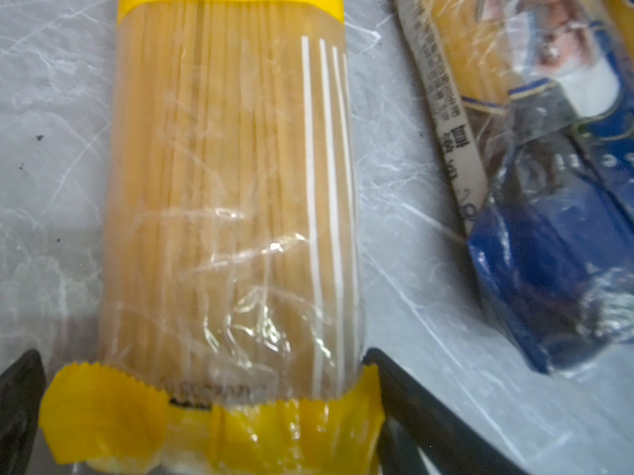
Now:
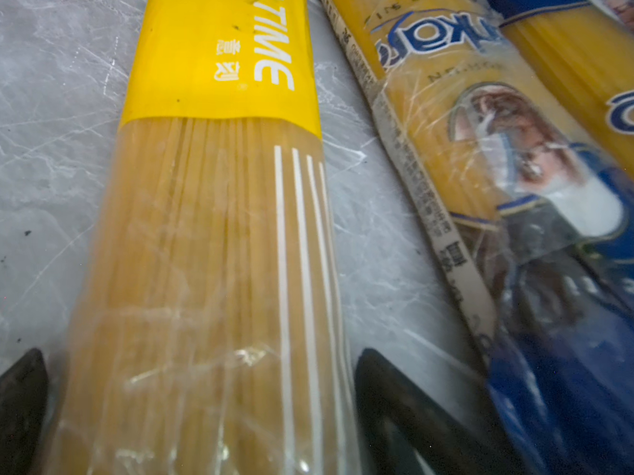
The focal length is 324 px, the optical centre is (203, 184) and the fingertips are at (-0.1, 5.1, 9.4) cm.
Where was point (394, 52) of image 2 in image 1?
out of view
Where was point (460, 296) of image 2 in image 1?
[455, 173]
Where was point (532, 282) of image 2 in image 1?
[526, 160]
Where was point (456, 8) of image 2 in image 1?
out of view
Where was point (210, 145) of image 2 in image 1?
[232, 34]
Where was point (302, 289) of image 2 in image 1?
[328, 184]
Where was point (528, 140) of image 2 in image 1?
[553, 20]
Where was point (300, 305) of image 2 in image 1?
[326, 198]
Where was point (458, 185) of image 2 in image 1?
[476, 70]
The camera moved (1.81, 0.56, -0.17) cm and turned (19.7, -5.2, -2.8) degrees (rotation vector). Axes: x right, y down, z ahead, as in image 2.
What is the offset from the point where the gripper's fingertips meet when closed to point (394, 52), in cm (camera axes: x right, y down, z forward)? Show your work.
Match in image 1: out of view, so can't triangulate
Estimated depth ≈ 13.7 cm
Right of the camera ≈ 8.1 cm
Down from the camera ≈ -5.3 cm
From the fingertips = (right, down, depth) - fingertips = (8.1, -5.3, 13.7) - (-0.1, 5.1, 9.4) = (8.2, -10.4, 4.3) cm
Between the fingers? no
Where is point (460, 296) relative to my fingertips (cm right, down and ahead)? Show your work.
Match in image 1: (455, 173)
Lens distortion: small
Corrected for the turn = (455, 173) rotated by (-19.7, 5.2, 2.8) degrees = (521, 307)
Parallax in x = 521 - 460 = 61 px
Pixels from centre = 521 - 203 = 318 px
Depth = (focal length · move right - pixels from centre · move ahead) / parallax = (324 · 1.81 - 318 · (-0.17)) / 61 = (586.44 - (-54.06)) / 61 = 640.5 / 61 = 10.5 cm
Right of the camera ≈ 8.4 cm
Down from the camera ≈ 3.4 cm
From the fingertips = (right, down, depth) - fingertips = (8.4, 3.4, 10.5) - (-0.1, 5.1, 9.4) = (8.5, -1.7, 1.1) cm
Between the fingers? no
